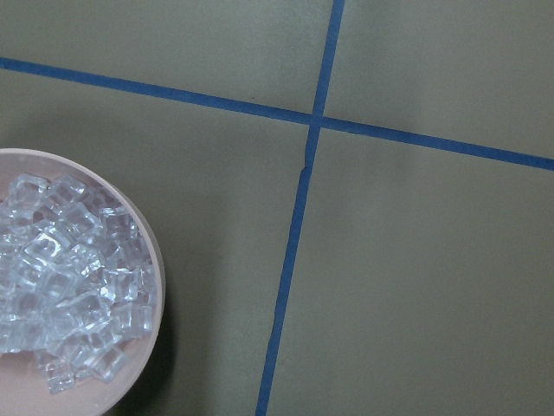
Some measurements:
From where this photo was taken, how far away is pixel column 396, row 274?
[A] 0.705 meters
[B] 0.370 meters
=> [B] 0.370 meters
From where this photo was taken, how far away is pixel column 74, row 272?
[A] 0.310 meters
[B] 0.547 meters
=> [A] 0.310 meters
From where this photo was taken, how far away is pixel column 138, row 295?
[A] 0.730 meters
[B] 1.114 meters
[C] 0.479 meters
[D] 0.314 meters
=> [D] 0.314 meters
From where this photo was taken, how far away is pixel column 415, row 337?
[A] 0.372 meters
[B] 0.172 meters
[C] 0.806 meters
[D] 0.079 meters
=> [A] 0.372 meters
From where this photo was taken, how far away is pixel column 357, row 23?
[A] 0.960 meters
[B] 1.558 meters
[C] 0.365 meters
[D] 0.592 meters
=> [C] 0.365 meters
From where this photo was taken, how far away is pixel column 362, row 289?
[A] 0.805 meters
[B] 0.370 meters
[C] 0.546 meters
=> [B] 0.370 meters
